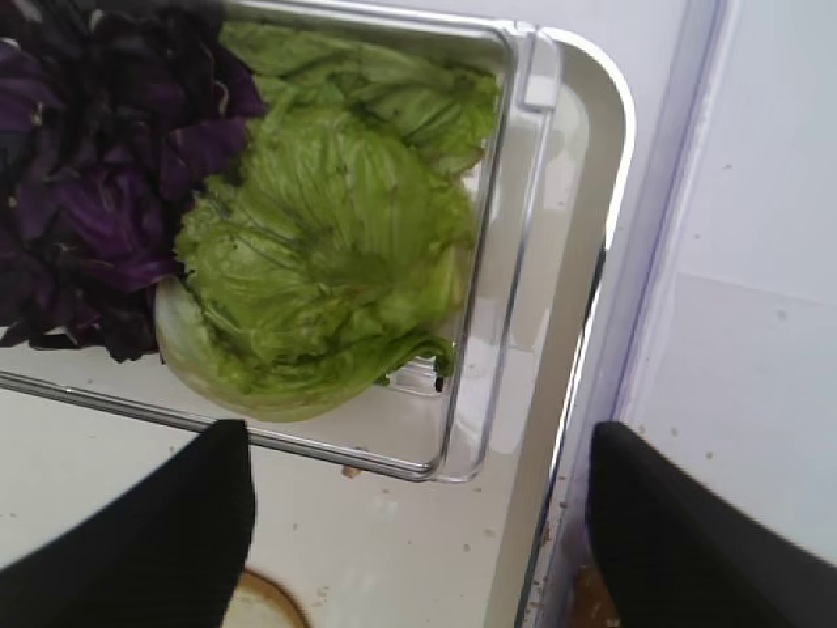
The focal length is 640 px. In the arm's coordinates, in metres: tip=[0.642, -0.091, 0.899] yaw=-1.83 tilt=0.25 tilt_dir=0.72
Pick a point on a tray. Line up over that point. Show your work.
Tray: at (408, 431)
Where the gripper would land: (487, 309)
Offset right in the picture ≈ -0.029 m
Offset up in the picture ≈ -0.051 m
Picture right, in the arm's axes = (cos(yaw), sin(yaw)) = (cos(-1.83), sin(-1.83)) = (-0.256, -0.967)
Picture up, in the arm's axes = (-sin(yaw), cos(yaw)) = (0.967, -0.256)
Move = offset right · picture right + offset up · picture up = -0.029 · (-0.256, -0.967) + (-0.051) · (0.967, -0.256) = (-0.042, 0.041) m
New position = tip + move = (0.642, -0.091) + (-0.042, 0.041) = (0.600, -0.050) m
Length of the move = √((-0.042)² + 0.041²) = 0.059 m
Already lined up (within 0.02 m)? 0.059 ≥ 0.02, so no
